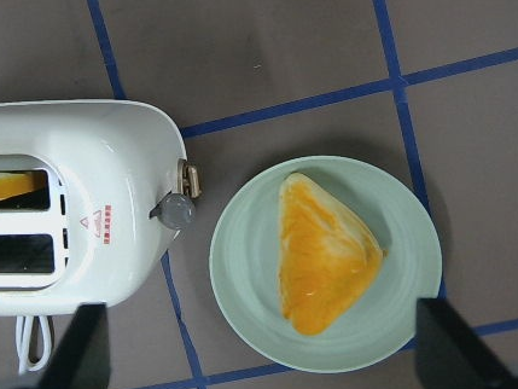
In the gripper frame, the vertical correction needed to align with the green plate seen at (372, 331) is 176 millimetres down.
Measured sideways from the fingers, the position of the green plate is 127 millimetres to the right.
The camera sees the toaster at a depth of 354 millimetres.
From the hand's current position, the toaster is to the left.
